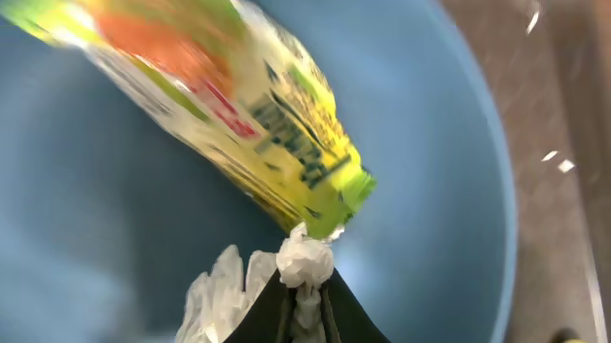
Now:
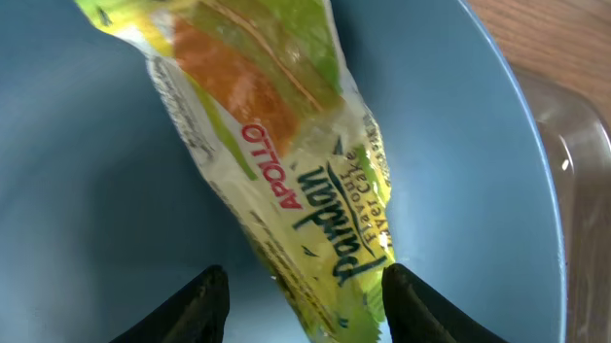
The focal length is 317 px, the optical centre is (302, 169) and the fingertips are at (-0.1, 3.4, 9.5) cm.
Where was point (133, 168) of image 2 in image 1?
[125, 147]
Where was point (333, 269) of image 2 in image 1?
[300, 176]
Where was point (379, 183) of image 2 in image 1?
[321, 92]
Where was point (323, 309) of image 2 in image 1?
[289, 205]
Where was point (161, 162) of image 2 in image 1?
[143, 137]
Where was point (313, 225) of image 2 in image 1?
[272, 145]
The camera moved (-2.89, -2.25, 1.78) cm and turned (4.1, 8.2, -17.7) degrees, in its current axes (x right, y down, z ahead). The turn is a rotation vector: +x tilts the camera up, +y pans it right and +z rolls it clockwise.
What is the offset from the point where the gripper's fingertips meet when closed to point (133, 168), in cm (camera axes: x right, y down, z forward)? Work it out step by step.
Same point in image 1: (125, 147)
Lens distortion: small
Without the rotation = (125, 147) rotated by (-4.1, -8.2, 17.7) degrees = (76, 104)
Parallax in y = 104 − 168 = -64 px
Pixels from centre = 104 − 169 = -65 px
Depth = (focal length × move down − pixels from centre × move ahead) ÷ parallax = (317 × (-2.25) − (-65) × 1.78) ÷ (-64) = (-713.25 − (-115.7)) ÷ (-64) = -597.55 ÷ (-64) = 9.3 cm
Right of the camera = (x − centre x) × depth ÷ focal length = (133 − 302) × 9.3 ÷ 317 = -5.0 cm
Down from the camera = (y − centre y) × depth ÷ focal length = (168 − 169) × 9.3 ÷ 317 = 0.0 cm
From the fingertips = (right, down, depth) − fingertips = (-5.0, 0.0, 9.3) − (-0.1, 3.4, 9.5) = (-4.9, -3.4, -0.2) cm
Would closing now pinch that exact spot? no
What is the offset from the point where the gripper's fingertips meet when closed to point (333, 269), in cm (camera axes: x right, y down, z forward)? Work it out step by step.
Same point in image 1: (300, 176)
Lens distortion: small
Without the rotation = (300, 176) rotated by (-4.1, -8.2, 17.7) degrees = (249, 191)
Parallax in x = 249 − 333 = -84 px
Pixels from centre = 249 − 302 = -53 px
Depth = (focal length × move right − pixels from centre × move ahead) ÷ parallax = (317 × (-2.89) − (-53) × 1.78) ÷ (-84) = (-916.13 − (-94.34)) ÷ (-84) = -821.79 ÷ (-84) = 9.8 cm
Right of the camera = (x − centre x) × depth ÷ focal length = (333 − 302) × 9.8 ÷ 317 = 1.0 cm
Down from the camera = (y − centre y) × depth ÷ focal length = (269 − 169) × 9.8 ÷ 317 = 3.1 cm
From the fingertips = (right, down, depth) − fingertips = (1.0, 3.1, 9.8) − (-0.1, 3.4, 9.5) = (1.1, -0.3, 0.3) cm
Would closing now pinch that exact spot? yes
